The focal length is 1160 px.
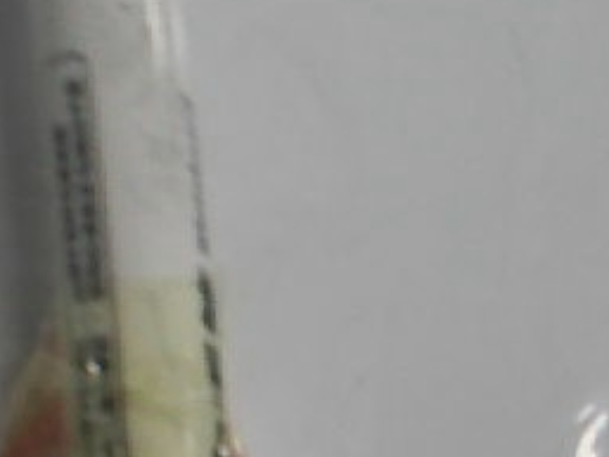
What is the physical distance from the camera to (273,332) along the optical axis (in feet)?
0.460

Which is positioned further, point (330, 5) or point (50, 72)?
point (330, 5)

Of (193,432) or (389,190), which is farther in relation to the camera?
(389,190)

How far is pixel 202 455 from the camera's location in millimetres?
109

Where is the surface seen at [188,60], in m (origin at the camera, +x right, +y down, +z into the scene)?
(-0.014, -0.020, 0.141)

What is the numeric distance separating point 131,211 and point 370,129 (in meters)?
0.048

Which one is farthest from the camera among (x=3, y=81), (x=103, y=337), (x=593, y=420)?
(x=593, y=420)

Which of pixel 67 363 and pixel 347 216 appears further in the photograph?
pixel 347 216

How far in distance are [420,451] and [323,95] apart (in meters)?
0.046

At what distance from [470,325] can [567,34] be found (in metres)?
0.043

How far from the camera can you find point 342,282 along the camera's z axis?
0.474ft

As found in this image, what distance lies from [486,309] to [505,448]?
18 mm

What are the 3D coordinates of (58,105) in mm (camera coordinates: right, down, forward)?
(-24, -12, 112)

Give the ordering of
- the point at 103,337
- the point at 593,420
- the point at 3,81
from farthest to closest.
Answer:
the point at 593,420 → the point at 3,81 → the point at 103,337

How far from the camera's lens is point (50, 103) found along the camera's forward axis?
0.112m

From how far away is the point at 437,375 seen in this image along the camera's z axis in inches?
5.80

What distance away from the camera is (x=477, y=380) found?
5.88 inches

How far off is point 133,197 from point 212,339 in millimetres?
16

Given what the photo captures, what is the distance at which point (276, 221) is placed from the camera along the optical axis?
14.3 centimetres

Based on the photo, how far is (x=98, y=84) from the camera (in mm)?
111

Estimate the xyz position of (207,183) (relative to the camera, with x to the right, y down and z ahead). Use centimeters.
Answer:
(-1.2, -0.5, 14.0)

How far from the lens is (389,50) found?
15.2 centimetres
